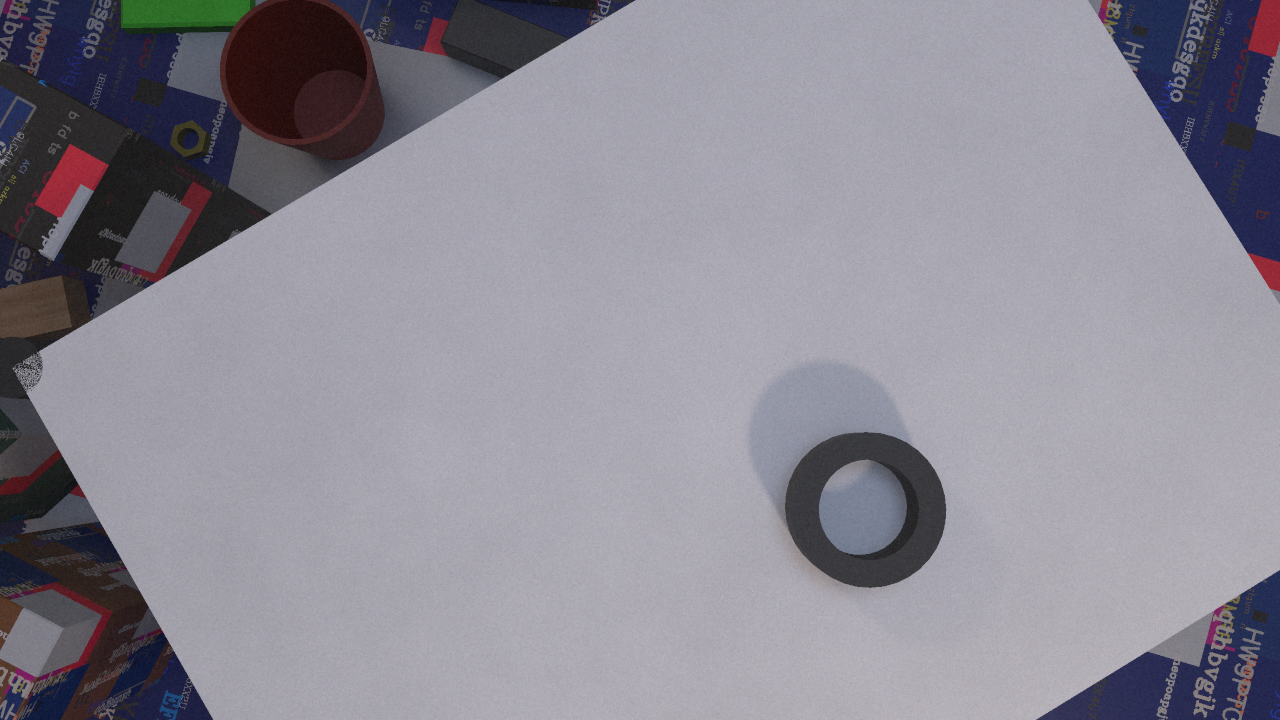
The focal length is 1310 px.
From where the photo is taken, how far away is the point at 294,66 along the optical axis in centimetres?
74.8

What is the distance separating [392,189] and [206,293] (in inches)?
2.82

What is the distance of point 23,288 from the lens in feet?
2.421

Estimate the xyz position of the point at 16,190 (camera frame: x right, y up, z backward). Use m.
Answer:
(-0.227, 0.062, -0.476)

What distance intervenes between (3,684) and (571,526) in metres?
0.289

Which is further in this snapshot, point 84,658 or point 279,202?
point 279,202

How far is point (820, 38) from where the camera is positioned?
0.447 metres

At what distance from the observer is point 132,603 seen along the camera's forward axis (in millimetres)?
640

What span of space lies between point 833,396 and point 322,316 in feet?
0.571

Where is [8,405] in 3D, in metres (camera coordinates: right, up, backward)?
(-0.307, -0.022, -0.637)

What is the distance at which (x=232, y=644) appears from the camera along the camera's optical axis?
43.5cm

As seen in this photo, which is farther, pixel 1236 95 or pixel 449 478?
pixel 1236 95

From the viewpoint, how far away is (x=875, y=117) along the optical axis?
17.53 inches

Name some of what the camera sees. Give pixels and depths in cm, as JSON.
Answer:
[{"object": "cup", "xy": [303, 78], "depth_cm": 76.4}, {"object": "nut", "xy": [180, 137], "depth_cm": 76.7}]

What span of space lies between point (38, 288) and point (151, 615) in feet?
0.664

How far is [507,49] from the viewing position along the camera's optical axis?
29.34 inches

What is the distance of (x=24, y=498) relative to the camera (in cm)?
70.6

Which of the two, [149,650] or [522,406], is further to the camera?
[149,650]
